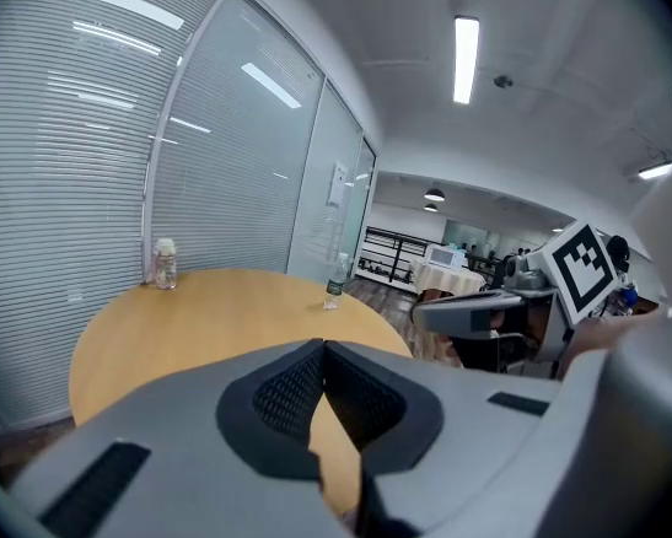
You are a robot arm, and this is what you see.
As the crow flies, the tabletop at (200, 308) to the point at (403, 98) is 4.18 meters.
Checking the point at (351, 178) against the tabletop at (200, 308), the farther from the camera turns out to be the point at (351, 178).
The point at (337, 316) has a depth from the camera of 0.69 meters.
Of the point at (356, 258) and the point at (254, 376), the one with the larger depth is the point at (356, 258).
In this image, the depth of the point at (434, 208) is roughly 4.22 meters.
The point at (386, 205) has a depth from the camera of 4.71 meters.
